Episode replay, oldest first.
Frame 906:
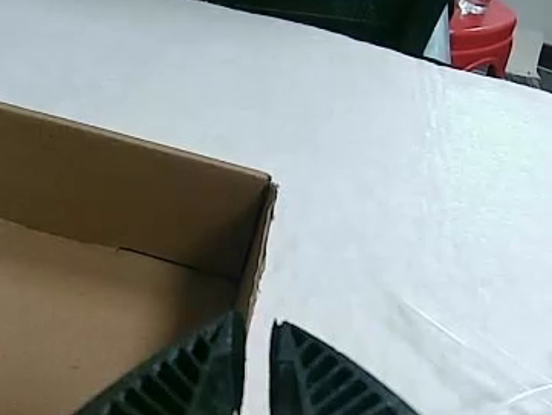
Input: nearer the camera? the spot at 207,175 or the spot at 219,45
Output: The spot at 207,175 is nearer.
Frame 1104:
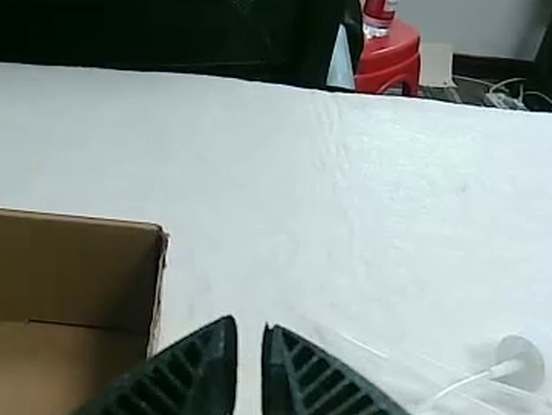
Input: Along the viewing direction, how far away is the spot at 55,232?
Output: I'd say 10.6in.
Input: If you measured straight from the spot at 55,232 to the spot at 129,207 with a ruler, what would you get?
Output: That's roughly 4.5in.
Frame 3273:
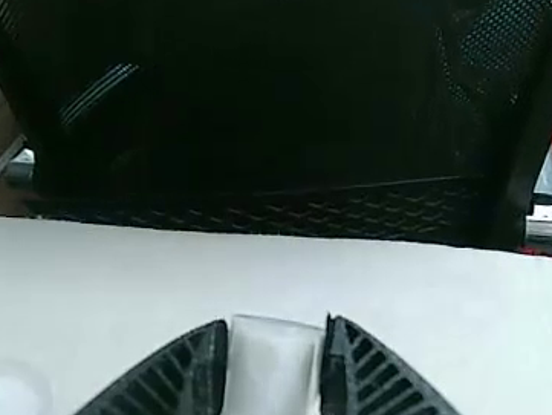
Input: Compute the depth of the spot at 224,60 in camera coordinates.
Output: About 20.3in from the camera.
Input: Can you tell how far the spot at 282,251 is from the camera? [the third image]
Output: It's about 15.5in away.
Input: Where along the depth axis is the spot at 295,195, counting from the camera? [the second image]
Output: About 15.9in from the camera.
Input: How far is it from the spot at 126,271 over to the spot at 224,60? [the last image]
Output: They're about 8.0in apart.
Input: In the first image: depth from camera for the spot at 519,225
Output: It's 13.8in away.
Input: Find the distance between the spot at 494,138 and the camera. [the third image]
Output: Estimated at 21.2in.
